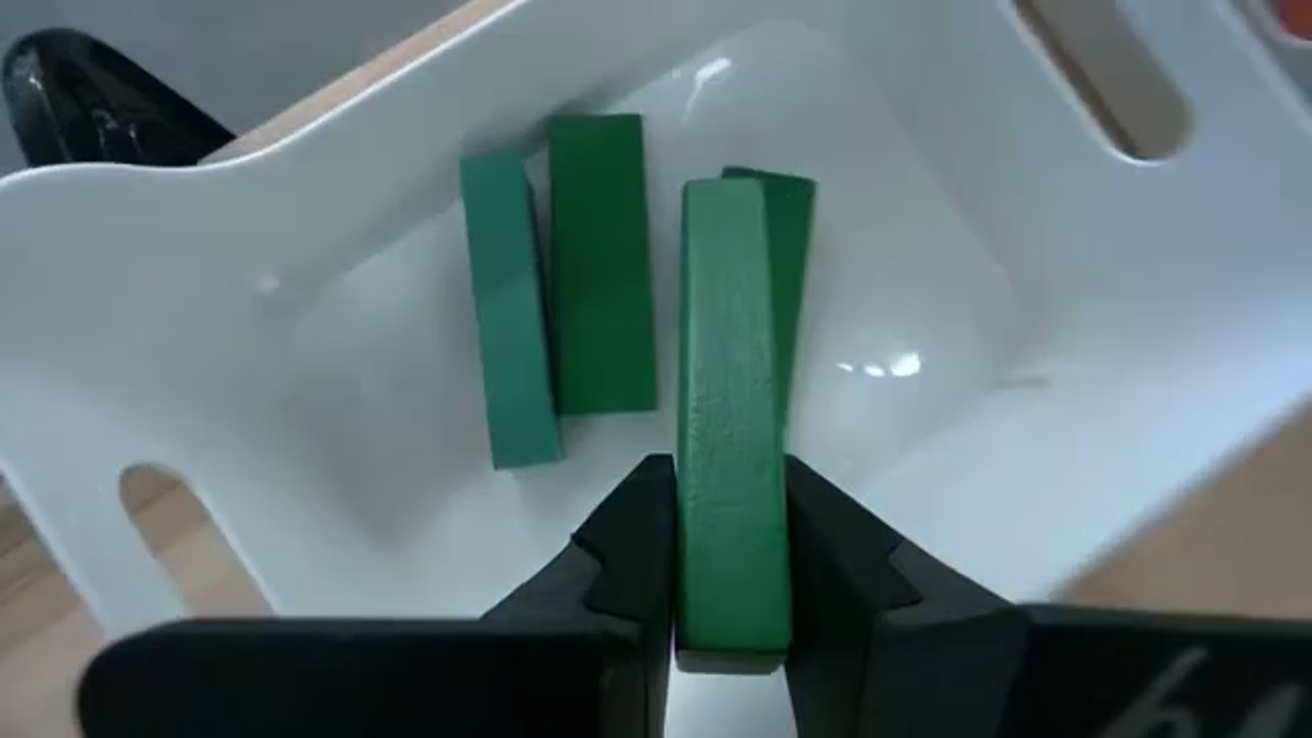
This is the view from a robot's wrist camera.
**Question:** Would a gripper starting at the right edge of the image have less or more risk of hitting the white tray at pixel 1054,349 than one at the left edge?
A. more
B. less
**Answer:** A

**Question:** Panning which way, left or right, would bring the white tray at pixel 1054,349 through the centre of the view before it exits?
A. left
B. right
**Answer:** B

